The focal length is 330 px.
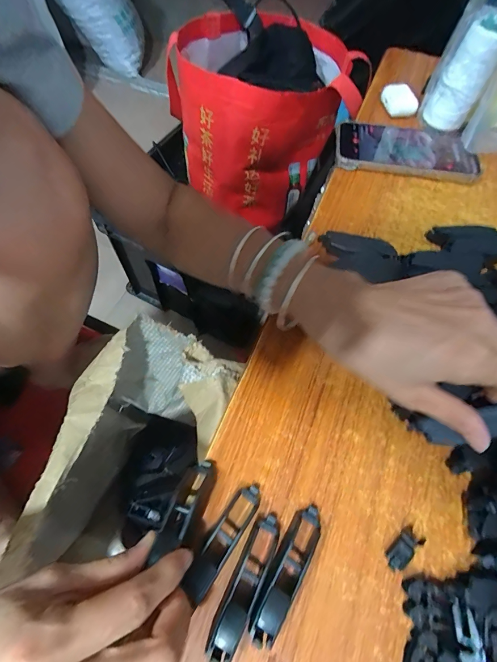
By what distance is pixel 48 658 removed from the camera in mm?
122

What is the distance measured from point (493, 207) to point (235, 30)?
55.3 cm

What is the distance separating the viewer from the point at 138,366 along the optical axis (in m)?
0.393

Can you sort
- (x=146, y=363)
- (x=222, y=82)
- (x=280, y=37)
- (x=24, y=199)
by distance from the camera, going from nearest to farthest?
(x=24, y=199), (x=146, y=363), (x=222, y=82), (x=280, y=37)

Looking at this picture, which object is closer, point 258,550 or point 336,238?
point 258,550

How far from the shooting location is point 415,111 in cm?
42.5

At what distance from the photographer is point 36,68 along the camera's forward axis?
0.520 feet

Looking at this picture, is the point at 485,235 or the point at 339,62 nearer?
the point at 485,235

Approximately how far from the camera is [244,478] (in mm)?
229

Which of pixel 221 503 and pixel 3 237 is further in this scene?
pixel 221 503

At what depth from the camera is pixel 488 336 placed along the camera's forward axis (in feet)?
0.530

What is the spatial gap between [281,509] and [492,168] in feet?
1.501

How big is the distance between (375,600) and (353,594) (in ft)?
0.046

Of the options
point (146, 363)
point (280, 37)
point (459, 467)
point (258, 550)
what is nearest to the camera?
point (258, 550)

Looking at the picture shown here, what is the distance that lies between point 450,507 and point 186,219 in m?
0.294

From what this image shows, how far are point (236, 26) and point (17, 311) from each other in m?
0.675

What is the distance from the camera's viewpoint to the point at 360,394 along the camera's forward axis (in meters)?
0.261

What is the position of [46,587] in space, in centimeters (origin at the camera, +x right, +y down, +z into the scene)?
(-9.5, 12.1, 15.4)

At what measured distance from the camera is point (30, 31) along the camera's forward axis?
0.505ft

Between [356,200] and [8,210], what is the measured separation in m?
0.319

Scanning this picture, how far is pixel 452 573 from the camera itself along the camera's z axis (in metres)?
0.211

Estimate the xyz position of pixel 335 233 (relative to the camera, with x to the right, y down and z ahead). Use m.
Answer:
(0.083, -0.093, 0.315)

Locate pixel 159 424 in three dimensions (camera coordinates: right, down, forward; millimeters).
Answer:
(-145, 152, 535)
